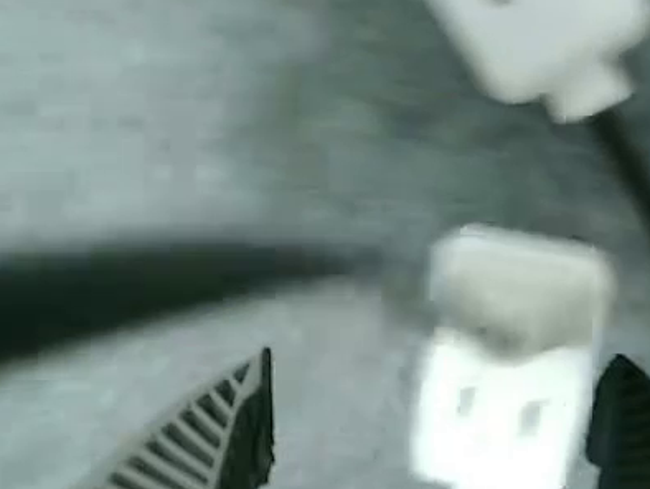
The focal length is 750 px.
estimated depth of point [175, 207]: 0.154 m.
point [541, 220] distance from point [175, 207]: 0.073 m.
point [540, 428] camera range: 0.139 m.
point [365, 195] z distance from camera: 0.145 m.
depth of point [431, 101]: 0.139 m.
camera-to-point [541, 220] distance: 0.140 m.
